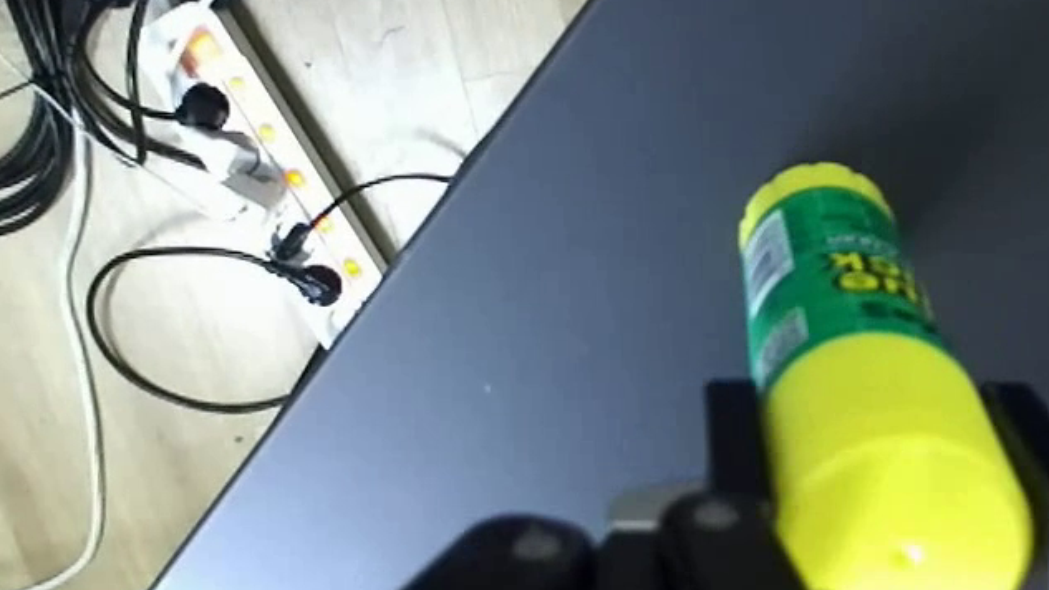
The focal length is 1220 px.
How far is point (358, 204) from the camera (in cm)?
103.3
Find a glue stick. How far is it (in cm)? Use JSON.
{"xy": [903, 524], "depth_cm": 13.9}
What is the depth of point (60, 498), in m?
1.18
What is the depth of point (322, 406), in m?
0.27
